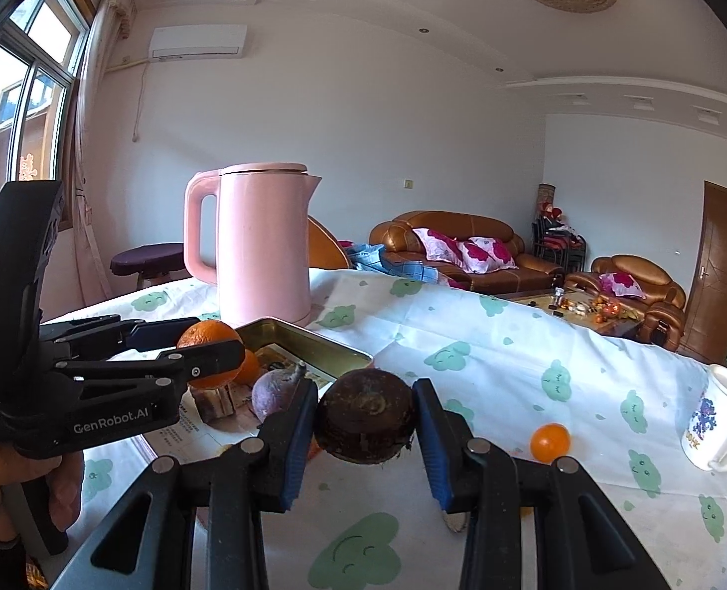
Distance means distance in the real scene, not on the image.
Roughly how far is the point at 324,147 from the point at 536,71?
285.2 centimetres

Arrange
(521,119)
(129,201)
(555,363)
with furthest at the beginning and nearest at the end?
(521,119) → (129,201) → (555,363)

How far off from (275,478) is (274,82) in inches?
109.17

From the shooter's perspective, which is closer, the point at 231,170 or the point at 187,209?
the point at 231,170

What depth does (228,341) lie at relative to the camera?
0.524 feet

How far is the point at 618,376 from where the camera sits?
0.28 metres

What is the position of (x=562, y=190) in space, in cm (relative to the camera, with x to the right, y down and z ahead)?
(291.7, -156.5, 362.6)

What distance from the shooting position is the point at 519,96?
3.24 metres

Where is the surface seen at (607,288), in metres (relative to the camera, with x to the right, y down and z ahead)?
(2.559, -0.106, 2.456)

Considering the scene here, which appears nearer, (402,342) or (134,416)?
(134,416)

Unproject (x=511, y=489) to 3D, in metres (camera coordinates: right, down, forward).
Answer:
(0.035, 0.046, 0.055)

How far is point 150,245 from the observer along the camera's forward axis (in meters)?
1.93

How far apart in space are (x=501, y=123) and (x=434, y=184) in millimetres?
1516

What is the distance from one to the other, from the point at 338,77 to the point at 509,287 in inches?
96.29

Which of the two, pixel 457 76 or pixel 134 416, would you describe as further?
pixel 457 76

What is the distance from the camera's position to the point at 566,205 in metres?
3.61

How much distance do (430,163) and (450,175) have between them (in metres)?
0.30

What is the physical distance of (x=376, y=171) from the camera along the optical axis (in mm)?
2711

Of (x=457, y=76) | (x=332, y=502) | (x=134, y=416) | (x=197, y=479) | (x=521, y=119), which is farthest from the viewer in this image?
(x=521, y=119)

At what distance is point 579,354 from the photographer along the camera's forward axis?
32.0cm

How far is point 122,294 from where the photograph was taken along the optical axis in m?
1.82

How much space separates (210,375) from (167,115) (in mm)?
2571

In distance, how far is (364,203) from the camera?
2.76 metres
